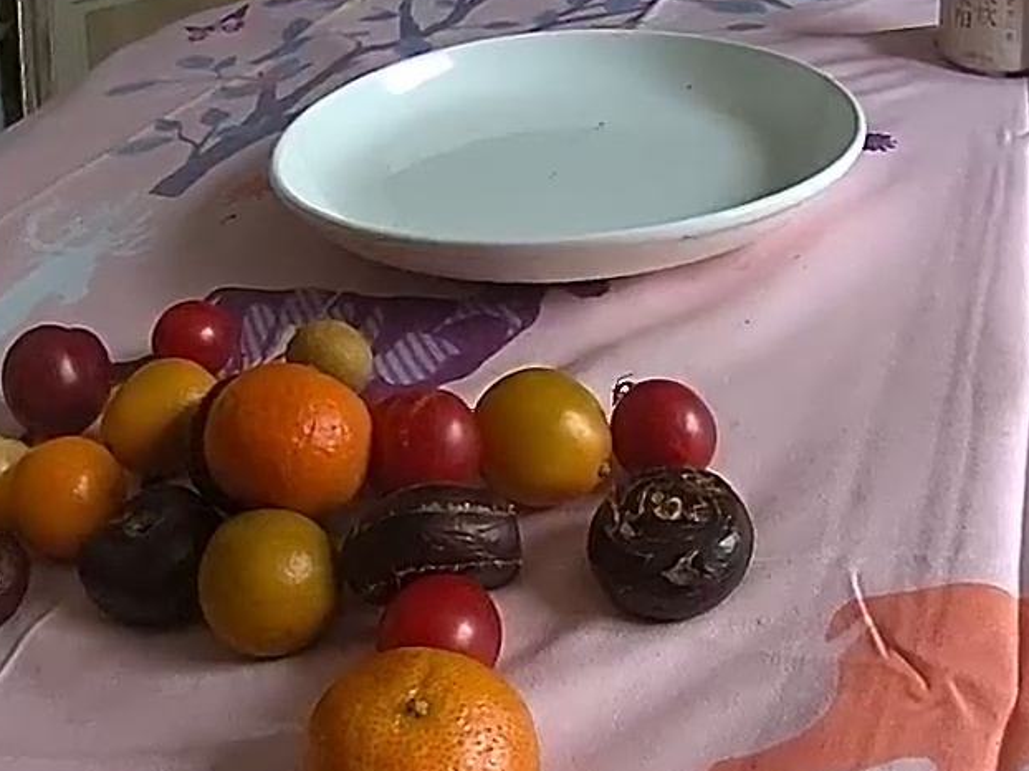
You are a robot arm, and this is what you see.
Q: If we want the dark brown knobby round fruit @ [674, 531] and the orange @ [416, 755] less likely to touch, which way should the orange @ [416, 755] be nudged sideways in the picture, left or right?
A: left
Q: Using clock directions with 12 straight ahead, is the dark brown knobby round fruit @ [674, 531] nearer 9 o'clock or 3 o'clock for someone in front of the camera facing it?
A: 9 o'clock
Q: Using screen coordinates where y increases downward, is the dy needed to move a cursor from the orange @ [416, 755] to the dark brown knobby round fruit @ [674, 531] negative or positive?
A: negative
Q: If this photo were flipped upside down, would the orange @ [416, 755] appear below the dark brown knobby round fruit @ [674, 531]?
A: no
